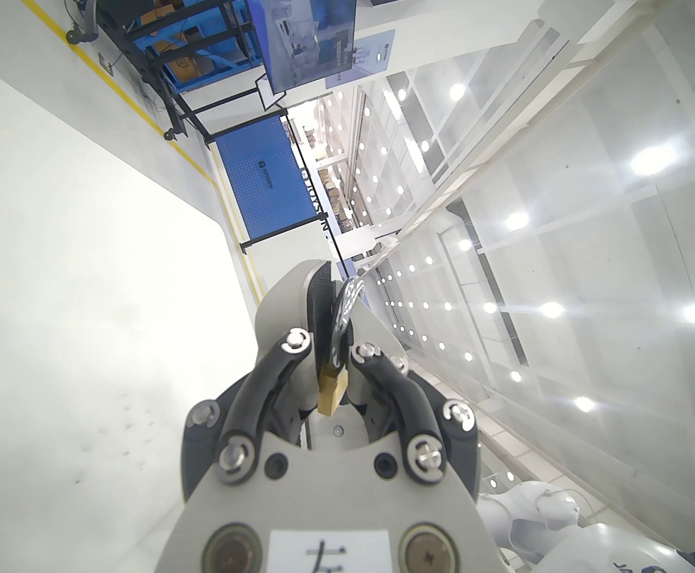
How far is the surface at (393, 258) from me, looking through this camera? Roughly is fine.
7.2 m
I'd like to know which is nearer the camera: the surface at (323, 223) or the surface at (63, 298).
the surface at (63, 298)
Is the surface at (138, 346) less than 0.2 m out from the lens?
no
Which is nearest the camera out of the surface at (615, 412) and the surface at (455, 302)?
the surface at (615, 412)
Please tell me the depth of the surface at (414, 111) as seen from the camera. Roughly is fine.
4.6 m
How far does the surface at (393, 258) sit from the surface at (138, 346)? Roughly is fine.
7.2 m
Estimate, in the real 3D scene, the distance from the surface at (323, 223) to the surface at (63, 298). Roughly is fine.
3.2 m
